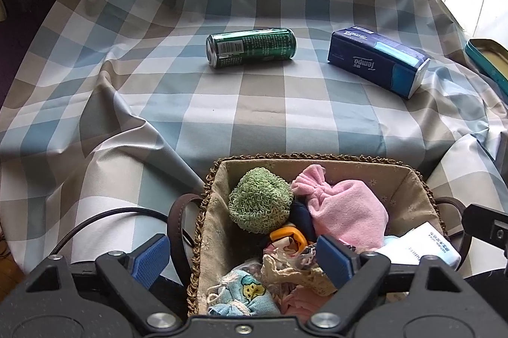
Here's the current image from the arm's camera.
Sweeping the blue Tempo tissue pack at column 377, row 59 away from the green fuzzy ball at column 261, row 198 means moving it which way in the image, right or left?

right

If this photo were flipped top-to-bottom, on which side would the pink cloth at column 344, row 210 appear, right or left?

right

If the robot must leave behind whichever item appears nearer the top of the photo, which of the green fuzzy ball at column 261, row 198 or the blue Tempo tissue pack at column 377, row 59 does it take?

the green fuzzy ball

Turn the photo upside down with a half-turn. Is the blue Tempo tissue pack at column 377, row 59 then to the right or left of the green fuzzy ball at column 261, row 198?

left

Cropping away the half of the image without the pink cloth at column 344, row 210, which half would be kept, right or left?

right

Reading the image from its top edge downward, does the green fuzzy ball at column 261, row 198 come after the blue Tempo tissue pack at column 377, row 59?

yes

